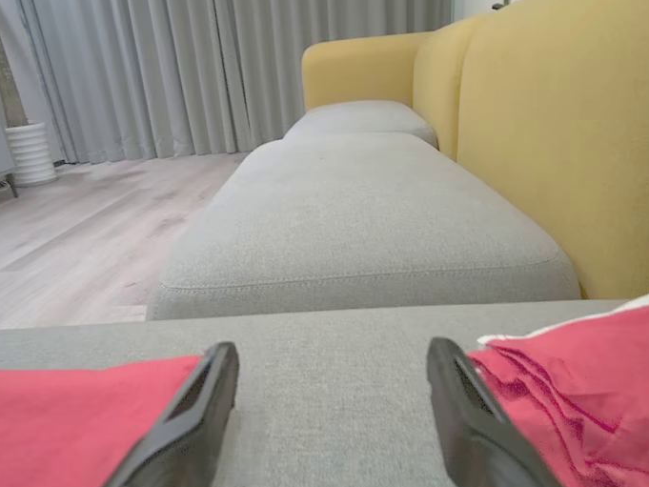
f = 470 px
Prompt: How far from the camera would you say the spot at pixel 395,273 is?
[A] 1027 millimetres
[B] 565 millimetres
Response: B

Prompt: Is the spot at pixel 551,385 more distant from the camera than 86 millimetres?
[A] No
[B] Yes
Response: B

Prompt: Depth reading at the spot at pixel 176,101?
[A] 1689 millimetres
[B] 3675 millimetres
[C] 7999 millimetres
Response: B

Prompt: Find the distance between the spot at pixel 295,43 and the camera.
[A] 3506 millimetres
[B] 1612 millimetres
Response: A

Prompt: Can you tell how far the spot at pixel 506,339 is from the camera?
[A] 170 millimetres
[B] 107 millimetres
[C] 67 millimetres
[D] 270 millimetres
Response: D

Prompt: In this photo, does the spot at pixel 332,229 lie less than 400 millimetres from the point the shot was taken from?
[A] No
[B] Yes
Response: A

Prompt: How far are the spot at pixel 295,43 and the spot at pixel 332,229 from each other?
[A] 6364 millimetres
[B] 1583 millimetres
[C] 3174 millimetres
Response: C

